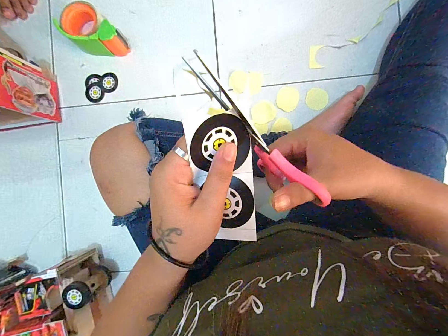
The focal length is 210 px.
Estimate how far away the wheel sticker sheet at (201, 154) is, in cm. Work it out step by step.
Endpoints: (212, 107), (235, 240)
Physical span ≈ 10.8 cm
Span in pixels = √((235 - 212)² + (240 - 107)²) = 135 px
Distance from the camera = focal length × physical span / span in pixels = 210 × 10.8 / 135 = 16.8 cm
